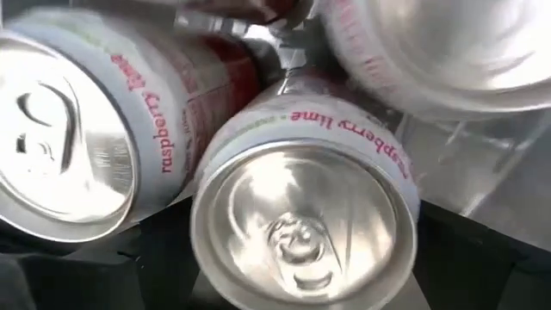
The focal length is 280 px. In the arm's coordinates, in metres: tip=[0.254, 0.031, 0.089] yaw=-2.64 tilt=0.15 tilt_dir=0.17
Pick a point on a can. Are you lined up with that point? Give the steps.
Can: at (305, 213)
Spot straight below the gripper: (304, 206)
Gap right in the picture: about 0.001 m
Gap up in the picture: about 0.015 m (measured in the arm's xy plane; from this camera angle, the point appears below the landing spot)
Picture right, in the arm's axes = (cos(yaw), sin(yaw)) = (cos(-2.64), sin(-2.64)) = (-0.877, -0.481)
Picture up, in the arm's axes = (-sin(yaw), cos(yaw)) = (0.481, -0.877)
Move = gap right * picture right + gap up * picture up = 0.001 * (-0.877, -0.481) + 0.015 * (0.481, -0.877) = (0.006, -0.014) m
Goal = tip + move = (0.254, 0.031) + (0.006, -0.014) = (0.260, 0.017) m
Length of the move = sqrt(0.006^2 + (-0.014)^2) = 0.015 m
Lined up (within 0.02 m)? 0.015 < 0.02, so yes
